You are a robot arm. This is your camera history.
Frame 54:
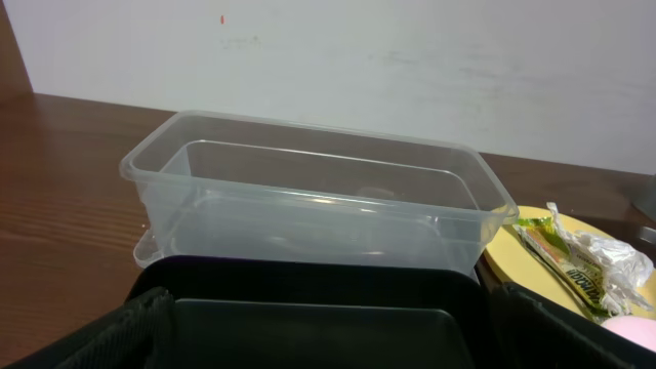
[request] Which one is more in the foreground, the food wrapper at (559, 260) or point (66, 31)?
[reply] the food wrapper at (559, 260)
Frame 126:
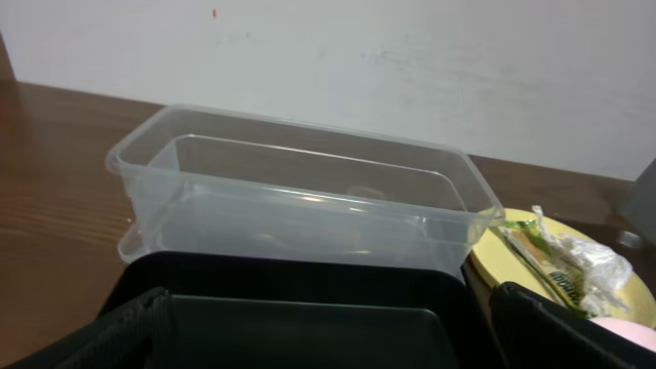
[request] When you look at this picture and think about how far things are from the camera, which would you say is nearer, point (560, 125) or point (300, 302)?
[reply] point (300, 302)
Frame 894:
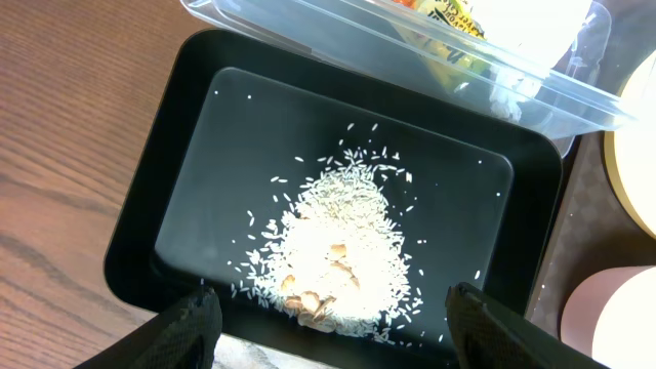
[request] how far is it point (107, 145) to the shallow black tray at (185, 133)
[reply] 0.063 m
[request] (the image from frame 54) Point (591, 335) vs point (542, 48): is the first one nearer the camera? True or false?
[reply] true
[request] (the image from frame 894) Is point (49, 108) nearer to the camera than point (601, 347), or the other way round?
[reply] point (601, 347)
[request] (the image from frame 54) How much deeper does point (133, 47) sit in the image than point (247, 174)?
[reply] 0.172 m
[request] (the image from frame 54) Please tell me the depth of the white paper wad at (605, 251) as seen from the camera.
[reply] 0.332 m
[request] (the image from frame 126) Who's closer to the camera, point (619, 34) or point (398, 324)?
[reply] point (398, 324)
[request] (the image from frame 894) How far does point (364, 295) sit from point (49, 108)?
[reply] 0.275 m
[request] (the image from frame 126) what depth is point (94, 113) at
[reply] 0.532 m
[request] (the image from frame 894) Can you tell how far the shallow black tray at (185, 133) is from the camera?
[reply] 0.242 m
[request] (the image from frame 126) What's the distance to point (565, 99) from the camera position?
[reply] 0.568 m
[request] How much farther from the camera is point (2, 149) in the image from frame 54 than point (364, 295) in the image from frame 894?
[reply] 0.190 m
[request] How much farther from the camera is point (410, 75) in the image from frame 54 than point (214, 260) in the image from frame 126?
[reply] 0.291 m
